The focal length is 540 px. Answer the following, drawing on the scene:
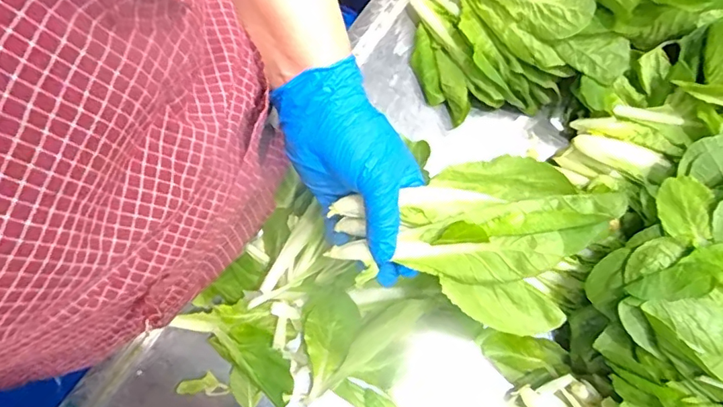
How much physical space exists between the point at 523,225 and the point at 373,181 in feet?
0.335

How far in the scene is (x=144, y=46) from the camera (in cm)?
20.6

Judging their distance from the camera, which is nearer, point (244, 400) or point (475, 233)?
point (475, 233)

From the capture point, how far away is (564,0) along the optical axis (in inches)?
19.31

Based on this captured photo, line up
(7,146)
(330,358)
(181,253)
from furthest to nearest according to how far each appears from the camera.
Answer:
(330,358) > (181,253) > (7,146)

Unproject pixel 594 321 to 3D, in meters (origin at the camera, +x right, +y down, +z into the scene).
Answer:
(0.201, 0.101, 0.461)

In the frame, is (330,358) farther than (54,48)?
Yes

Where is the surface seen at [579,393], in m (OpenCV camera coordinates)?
(0.183, 0.159, 0.450)

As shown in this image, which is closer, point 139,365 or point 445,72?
point 139,365

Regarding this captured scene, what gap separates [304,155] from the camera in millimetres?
372

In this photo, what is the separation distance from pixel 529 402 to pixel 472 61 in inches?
12.75

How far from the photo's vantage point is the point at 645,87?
513 millimetres

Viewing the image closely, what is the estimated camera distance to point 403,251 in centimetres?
37.6

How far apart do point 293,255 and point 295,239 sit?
0.050 feet

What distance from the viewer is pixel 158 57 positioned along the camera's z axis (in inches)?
8.43

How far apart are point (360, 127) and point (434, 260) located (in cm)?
10.4

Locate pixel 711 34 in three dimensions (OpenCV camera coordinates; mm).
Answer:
(304, -147, 463)

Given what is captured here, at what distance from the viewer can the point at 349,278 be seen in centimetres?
49.7

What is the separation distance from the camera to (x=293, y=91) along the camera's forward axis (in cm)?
35.4

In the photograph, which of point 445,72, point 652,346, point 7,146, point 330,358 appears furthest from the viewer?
point 445,72

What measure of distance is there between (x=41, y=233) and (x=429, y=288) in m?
0.345

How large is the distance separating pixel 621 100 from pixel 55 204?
49.0cm

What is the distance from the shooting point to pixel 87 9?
0.182 meters
